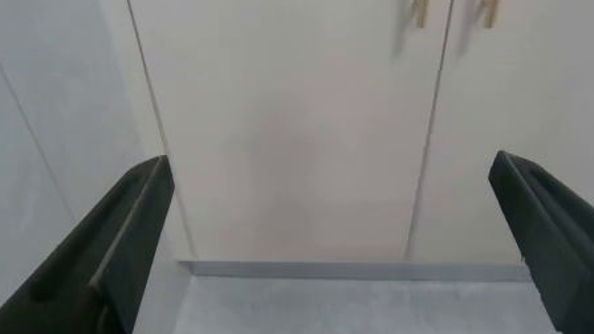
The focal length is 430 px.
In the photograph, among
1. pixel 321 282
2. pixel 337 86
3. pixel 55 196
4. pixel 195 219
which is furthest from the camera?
pixel 321 282

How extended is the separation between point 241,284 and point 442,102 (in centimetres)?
52.6

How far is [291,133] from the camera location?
2.077 ft

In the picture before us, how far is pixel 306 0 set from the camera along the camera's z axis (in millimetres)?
527

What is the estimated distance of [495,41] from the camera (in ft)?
1.79

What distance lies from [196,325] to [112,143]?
40.0 centimetres

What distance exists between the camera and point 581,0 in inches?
20.26

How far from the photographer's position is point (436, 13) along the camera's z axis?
530 mm

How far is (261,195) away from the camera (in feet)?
2.30

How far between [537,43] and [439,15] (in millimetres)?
134

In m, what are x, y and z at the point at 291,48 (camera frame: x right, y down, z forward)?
(-0.008, -0.151, 0.561)

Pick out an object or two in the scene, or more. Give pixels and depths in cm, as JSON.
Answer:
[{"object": "cabinet doors", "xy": [276, 101], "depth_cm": 60.4}]

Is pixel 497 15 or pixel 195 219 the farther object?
pixel 195 219

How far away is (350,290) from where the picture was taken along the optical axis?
85.8cm

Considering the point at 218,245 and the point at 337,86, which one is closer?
the point at 337,86

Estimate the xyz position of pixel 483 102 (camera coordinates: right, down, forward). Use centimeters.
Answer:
(25.6, -8.8, 59.7)

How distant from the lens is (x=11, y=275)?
400mm

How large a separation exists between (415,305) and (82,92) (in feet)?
2.23
